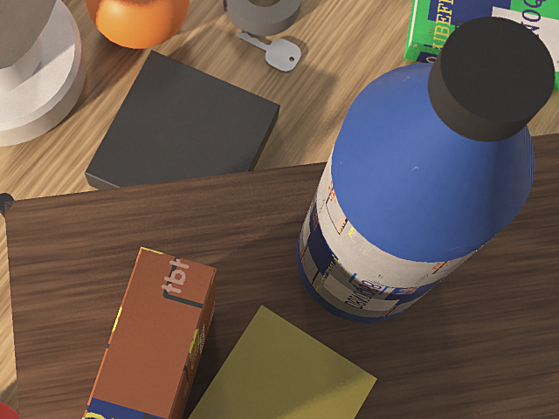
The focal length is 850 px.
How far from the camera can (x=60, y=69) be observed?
59.5 centimetres

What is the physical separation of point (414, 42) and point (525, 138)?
0.40 m

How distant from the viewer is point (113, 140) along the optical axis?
0.59m

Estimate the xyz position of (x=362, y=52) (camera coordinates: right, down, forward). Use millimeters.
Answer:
(64, -122, 659)

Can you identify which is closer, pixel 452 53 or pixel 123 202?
pixel 452 53

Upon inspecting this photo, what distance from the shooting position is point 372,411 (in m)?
0.38

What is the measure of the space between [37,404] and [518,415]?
21.3 centimetres

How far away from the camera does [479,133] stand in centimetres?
21.9

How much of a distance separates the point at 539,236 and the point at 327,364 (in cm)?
14.2

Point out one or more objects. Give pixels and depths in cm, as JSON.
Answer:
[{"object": "bottle", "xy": [425, 171], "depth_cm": 24.2}]

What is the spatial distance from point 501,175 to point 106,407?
0.491 feet

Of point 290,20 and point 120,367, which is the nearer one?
point 120,367

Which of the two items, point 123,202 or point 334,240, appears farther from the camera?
point 123,202

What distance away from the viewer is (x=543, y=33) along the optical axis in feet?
2.13

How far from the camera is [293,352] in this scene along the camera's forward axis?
1.079 feet

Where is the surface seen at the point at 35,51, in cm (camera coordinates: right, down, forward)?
(-16.7, -10.9, 58.0)

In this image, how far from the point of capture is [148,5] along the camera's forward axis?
23.08 inches

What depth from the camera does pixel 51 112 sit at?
593 mm
